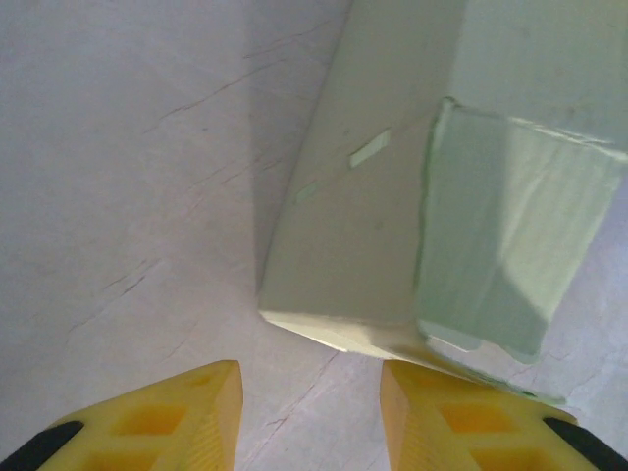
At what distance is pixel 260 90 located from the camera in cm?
16.4

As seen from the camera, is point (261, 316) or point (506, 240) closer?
point (506, 240)

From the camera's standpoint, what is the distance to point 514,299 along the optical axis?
76 mm

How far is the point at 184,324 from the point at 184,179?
5.4 cm

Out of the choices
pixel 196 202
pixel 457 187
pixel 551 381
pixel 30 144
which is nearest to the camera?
pixel 457 187

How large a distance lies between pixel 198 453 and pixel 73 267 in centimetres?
9.0

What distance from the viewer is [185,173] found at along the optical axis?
0.145 meters

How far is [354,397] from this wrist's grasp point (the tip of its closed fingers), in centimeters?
9.2

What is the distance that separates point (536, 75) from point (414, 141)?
2.6 cm

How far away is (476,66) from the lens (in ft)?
0.247

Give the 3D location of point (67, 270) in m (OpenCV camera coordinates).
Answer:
(-0.078, 0.011, 0.123)

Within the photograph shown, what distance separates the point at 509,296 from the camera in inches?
2.99

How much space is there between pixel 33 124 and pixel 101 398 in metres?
0.091

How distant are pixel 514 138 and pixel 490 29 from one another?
24 mm

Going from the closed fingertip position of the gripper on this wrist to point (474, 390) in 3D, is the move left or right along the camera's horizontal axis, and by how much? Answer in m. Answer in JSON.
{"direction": "right", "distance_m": 0.031}

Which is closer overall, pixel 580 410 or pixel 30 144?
pixel 30 144

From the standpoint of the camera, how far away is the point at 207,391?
0.074m

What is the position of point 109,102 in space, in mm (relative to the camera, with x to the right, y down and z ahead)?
(-70, -47, 134)

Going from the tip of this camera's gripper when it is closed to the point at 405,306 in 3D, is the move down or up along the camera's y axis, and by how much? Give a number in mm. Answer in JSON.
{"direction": "up", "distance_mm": 22}

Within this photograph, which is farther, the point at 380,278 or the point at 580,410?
the point at 580,410

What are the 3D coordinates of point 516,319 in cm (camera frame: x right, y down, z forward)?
(4.2, 1.7, 7.8)

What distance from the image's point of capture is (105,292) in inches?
5.04

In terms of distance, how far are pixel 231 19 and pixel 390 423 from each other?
0.528 ft

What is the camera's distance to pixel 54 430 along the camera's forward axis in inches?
2.42

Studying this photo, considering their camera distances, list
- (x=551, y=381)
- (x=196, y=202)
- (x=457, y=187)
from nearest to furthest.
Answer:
(x=457, y=187)
(x=196, y=202)
(x=551, y=381)

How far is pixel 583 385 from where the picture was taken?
275 millimetres

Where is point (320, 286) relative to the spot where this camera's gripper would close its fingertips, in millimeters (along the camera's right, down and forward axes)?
(2, -22, 13)
